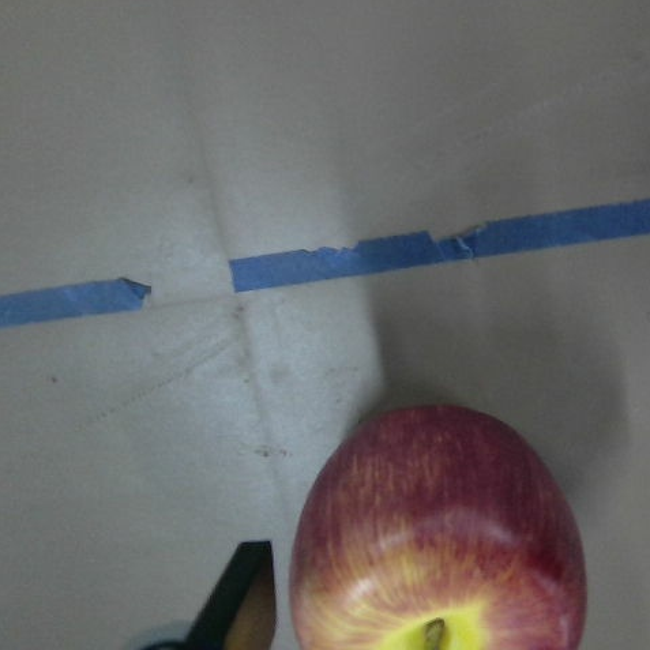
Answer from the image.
Question: The apple sideways from the fingers: how far?
Answer: 0.7 centimeters left.

